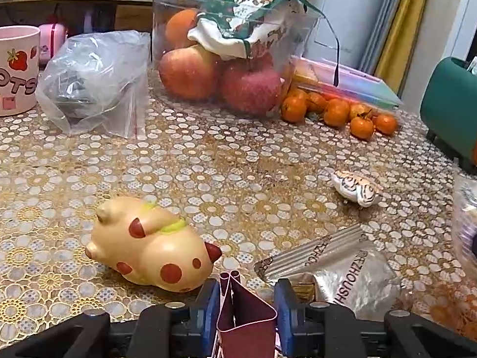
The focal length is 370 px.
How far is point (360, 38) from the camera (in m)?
1.53
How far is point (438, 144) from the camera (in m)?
0.57
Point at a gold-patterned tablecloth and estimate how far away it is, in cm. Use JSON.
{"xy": [4, 216], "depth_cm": 23.9}
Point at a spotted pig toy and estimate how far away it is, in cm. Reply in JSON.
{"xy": [151, 245], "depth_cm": 19.9}
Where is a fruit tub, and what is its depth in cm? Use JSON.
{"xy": [230, 64], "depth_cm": 43.7}
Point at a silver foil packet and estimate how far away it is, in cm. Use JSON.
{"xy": [354, 274], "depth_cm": 20.7}
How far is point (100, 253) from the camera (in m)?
0.20
